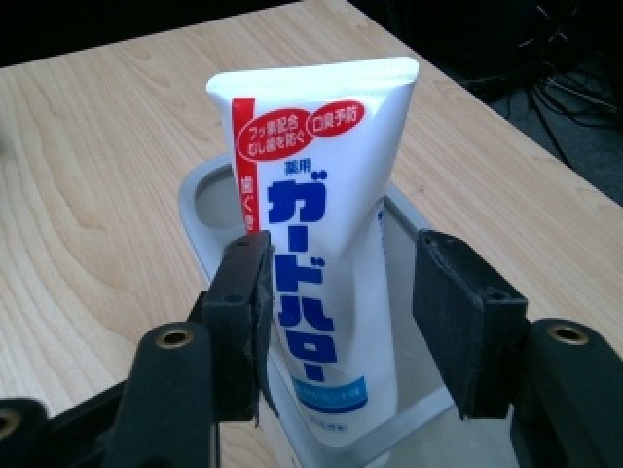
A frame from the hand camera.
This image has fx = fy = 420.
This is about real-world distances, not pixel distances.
Distance, the spot at x=503, y=396 to the spot at x=168, y=392? Answer in a sentence. distance from the spot at x=503, y=396 to the spot at x=168, y=392 is roughly 0.055 metres
How far back from the lens is the small grey bin located at x=197, y=197? Answer in a sentence. The small grey bin located at x=197, y=197 is at a depth of 0.154 metres.
Which object, the spot at x=143, y=311 or the spot at x=215, y=246, has more distance to the camera? Answer in a sentence. Between the spot at x=143, y=311 and the spot at x=215, y=246, the greater distance from the camera belongs to the spot at x=143, y=311.
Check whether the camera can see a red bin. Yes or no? no
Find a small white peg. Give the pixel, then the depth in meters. I'd need a view that shows the small white peg, and this one doesn't.
